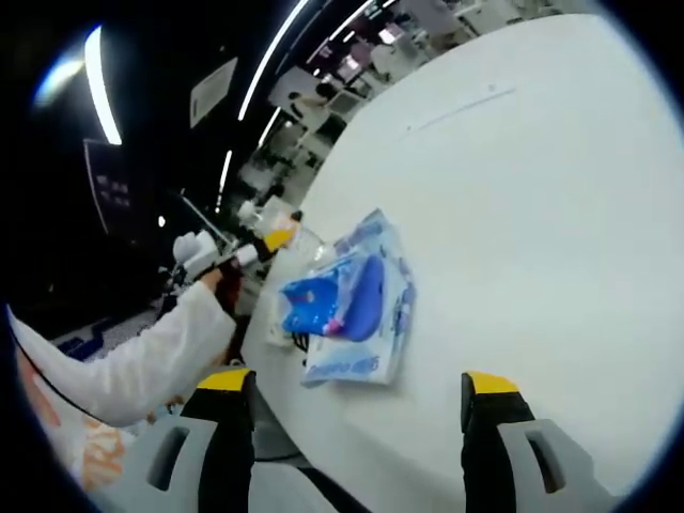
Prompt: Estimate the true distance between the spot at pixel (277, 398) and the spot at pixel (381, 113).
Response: 0.827 meters

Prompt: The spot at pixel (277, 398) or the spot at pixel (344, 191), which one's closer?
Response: The spot at pixel (277, 398)

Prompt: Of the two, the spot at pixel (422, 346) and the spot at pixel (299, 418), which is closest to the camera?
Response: The spot at pixel (422, 346)

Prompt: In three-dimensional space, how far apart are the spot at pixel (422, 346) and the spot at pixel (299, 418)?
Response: 0.211 meters

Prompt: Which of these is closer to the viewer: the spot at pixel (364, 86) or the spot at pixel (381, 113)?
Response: The spot at pixel (381, 113)

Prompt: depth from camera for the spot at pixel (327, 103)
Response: 2.306 meters

